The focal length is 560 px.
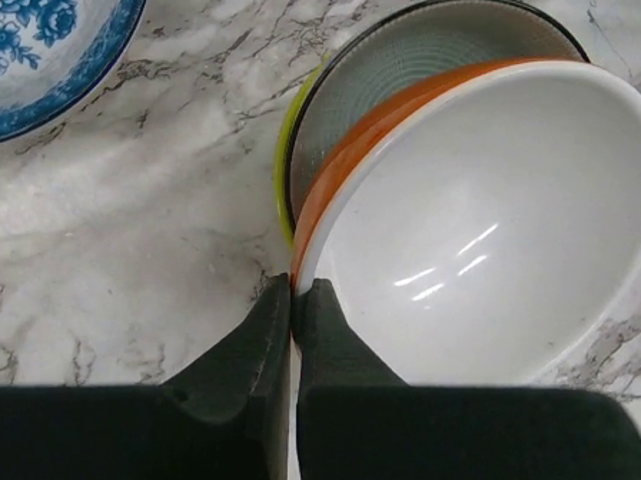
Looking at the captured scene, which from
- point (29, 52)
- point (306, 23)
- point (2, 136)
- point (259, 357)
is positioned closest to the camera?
point (259, 357)

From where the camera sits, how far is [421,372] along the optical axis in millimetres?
184

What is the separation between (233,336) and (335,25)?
0.182 metres

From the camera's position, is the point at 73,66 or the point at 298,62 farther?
the point at 298,62

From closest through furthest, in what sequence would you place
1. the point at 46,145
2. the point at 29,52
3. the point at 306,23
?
the point at 29,52 < the point at 46,145 < the point at 306,23

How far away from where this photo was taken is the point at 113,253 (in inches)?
8.89

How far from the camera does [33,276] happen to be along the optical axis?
218 mm

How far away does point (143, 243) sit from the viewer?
22.9 cm

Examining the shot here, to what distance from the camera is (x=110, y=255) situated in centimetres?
22.6

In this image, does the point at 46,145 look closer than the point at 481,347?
No

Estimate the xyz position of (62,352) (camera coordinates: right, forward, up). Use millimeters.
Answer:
(-102, 223, -44)

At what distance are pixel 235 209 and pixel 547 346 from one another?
132 millimetres

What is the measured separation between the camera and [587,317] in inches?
7.22

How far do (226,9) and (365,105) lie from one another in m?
0.092

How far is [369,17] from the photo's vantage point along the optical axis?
0.819ft

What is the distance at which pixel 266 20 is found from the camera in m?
0.236

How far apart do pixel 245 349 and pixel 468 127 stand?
0.335ft

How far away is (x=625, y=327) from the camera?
0.302m

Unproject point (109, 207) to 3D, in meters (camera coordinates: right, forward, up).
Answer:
(-0.084, 0.224, 0.013)

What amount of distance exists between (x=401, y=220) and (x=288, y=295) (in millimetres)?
62

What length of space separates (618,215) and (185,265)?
162 millimetres

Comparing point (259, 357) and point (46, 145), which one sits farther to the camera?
point (46, 145)

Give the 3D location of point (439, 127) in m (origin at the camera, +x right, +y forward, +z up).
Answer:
(0.035, 0.163, 0.033)
